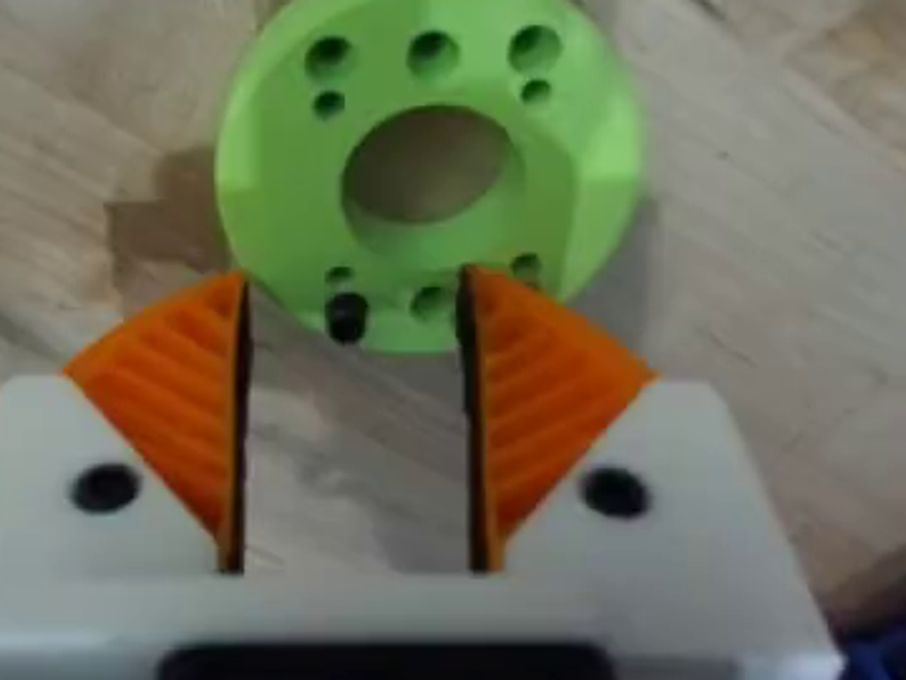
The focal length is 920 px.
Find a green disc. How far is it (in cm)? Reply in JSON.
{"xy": [429, 28], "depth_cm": 16.9}
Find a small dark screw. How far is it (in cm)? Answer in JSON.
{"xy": [343, 308], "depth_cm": 19.7}
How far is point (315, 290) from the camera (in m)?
0.20
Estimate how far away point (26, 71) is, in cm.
19.2
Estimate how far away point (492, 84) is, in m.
0.17
